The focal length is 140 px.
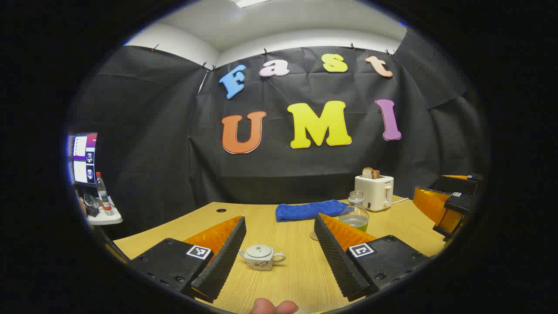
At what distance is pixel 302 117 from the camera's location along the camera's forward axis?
741 millimetres

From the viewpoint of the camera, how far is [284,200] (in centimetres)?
73.2

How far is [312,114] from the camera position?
0.728 metres

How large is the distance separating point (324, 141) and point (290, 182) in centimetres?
30.9

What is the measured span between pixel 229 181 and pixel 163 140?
553 millimetres

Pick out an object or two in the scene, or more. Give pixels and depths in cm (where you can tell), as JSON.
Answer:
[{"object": "small bottle", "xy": [103, 194]}, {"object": "small white teapot", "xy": [261, 256], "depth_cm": 20.3}, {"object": "round coaster", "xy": [314, 236]}, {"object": "blue towel", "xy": [309, 210], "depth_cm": 55.0}, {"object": "clear water bottle", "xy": [355, 213]}, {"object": "wooden table", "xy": [301, 279]}]

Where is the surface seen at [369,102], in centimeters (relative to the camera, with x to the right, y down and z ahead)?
(55.0, -40.9, 65.5)

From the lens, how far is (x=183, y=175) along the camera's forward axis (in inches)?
30.70

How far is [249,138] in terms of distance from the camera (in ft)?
2.639

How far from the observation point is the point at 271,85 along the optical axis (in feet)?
2.641

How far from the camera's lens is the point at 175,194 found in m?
0.697

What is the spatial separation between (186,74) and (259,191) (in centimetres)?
124.2

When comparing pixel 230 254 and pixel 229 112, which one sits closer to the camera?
pixel 230 254

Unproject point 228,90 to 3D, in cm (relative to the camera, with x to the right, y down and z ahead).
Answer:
(-39.1, -61.4, 88.5)

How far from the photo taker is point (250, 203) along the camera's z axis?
769mm

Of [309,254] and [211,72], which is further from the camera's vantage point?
[211,72]

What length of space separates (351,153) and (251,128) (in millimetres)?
597

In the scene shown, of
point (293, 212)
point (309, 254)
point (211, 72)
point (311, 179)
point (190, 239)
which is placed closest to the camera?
point (190, 239)
